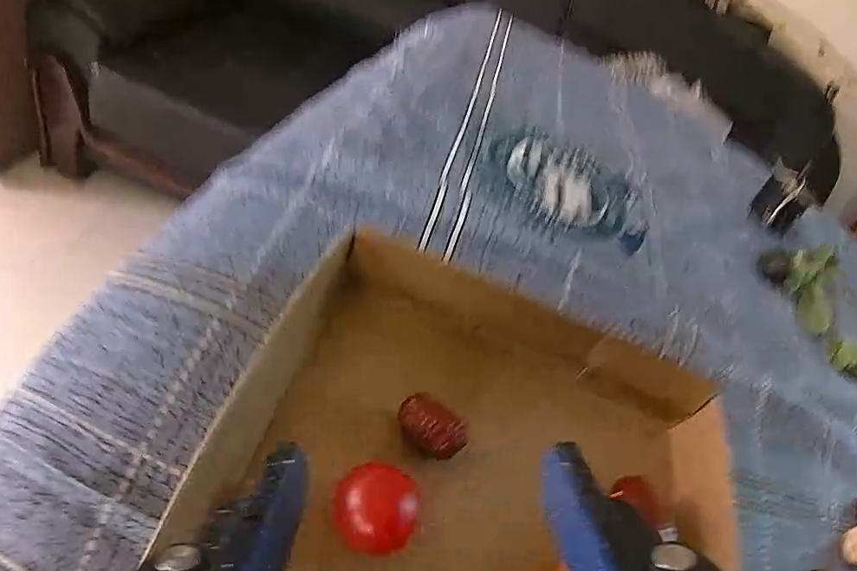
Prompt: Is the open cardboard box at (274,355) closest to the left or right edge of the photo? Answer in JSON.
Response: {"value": "left"}

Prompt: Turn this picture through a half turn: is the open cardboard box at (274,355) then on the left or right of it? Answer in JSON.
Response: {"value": "right"}

